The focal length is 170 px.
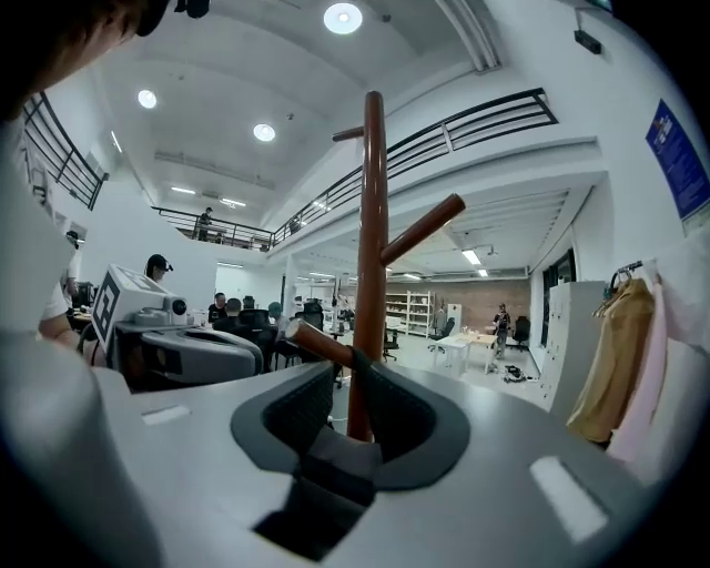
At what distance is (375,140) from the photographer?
0.19 m

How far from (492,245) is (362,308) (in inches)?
138.04

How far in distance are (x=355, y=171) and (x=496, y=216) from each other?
2599 mm

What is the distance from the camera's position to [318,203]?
373.1cm

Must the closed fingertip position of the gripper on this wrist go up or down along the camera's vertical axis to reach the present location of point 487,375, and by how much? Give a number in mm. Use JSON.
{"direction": "down", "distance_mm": 2041}

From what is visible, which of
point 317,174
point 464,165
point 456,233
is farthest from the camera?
point 317,174

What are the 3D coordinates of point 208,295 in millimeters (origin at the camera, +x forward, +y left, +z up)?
(3551, 3769, -391)

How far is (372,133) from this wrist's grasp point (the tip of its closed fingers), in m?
0.27

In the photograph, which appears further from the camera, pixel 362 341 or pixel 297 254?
pixel 297 254

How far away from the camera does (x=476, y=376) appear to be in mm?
2849

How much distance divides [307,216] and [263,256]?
2574mm

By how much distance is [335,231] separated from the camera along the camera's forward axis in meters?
2.94

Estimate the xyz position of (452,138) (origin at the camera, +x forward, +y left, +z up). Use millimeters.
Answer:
(1574, -1269, 1830)

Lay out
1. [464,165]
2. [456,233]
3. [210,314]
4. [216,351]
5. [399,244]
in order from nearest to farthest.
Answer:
[216,351], [399,244], [464,165], [210,314], [456,233]

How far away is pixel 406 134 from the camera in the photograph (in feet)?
7.00

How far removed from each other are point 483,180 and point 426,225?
1804 mm

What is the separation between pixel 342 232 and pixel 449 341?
129.22 inches

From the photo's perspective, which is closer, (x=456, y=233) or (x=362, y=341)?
(x=362, y=341)

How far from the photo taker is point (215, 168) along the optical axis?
13.399 feet

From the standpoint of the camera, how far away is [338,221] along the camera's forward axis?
286.2cm

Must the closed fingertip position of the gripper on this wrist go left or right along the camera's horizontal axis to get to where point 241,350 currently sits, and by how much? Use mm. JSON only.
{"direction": "left", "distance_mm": 74}

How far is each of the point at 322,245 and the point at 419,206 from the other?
2.29 meters

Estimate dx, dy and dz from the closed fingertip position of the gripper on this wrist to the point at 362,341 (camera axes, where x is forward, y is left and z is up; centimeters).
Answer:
(5.7, -1.6, -0.8)

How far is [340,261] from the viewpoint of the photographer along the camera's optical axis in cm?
470.0

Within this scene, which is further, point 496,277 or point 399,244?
point 496,277

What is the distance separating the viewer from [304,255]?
4.43m

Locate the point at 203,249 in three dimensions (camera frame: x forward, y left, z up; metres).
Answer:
(3.595, 4.027, 0.851)
